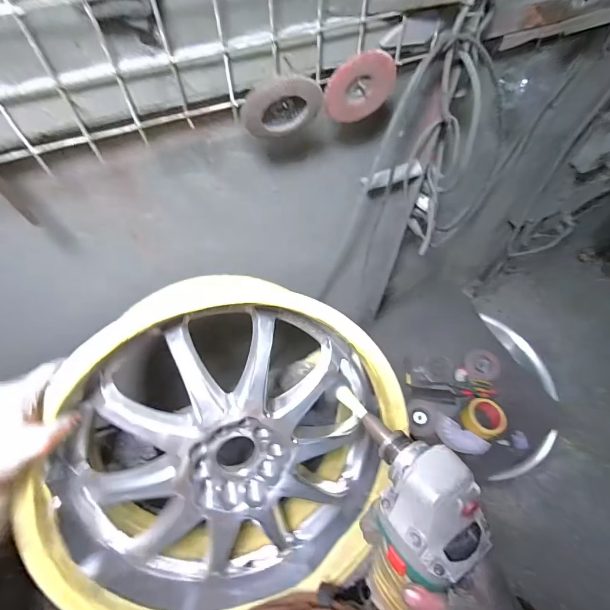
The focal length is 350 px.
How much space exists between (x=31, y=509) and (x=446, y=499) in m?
0.42

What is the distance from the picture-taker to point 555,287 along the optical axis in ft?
5.21

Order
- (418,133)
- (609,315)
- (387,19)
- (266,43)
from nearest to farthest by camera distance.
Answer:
(266,43)
(387,19)
(418,133)
(609,315)

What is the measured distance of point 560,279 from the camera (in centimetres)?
157.9

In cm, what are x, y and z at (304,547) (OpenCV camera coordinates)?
(-0.1, 37.7, 53.9)

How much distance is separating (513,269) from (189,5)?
1533 millimetres

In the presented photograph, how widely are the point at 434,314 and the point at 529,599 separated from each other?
1.14m

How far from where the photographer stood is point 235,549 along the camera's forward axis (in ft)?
1.85

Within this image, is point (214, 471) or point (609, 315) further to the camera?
point (609, 315)

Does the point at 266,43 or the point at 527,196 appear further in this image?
the point at 527,196

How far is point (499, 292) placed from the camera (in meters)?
1.52

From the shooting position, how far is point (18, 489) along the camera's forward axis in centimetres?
36.3

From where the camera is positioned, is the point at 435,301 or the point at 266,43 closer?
the point at 266,43

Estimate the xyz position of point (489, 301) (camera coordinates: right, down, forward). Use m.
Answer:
(0.811, -0.017, 1.531)

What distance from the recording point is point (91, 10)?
29.0cm

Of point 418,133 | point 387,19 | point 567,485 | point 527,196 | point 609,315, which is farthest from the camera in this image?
point 609,315

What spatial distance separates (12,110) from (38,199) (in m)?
0.14

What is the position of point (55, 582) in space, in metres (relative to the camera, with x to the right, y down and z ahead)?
(-0.272, 0.302, 0.378)

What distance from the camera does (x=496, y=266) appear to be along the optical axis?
1.31 metres

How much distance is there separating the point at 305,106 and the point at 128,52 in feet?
0.62

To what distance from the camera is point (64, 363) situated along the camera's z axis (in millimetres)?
358

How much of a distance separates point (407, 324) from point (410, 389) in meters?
0.20

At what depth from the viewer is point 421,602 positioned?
26.9cm
